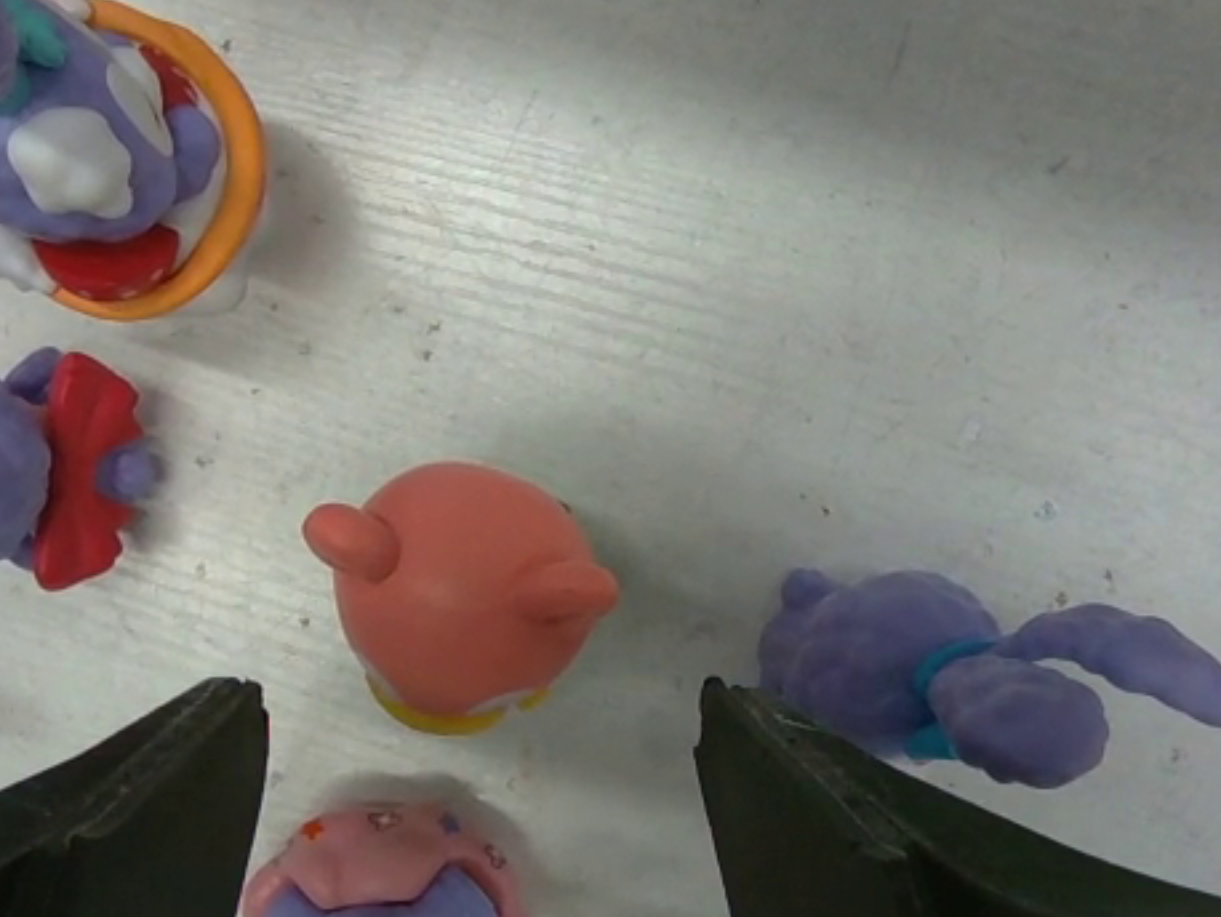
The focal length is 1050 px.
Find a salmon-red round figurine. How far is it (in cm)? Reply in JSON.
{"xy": [475, 590], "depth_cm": 14.9}
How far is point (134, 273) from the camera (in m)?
0.155
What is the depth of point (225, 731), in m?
0.127
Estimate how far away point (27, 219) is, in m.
0.143
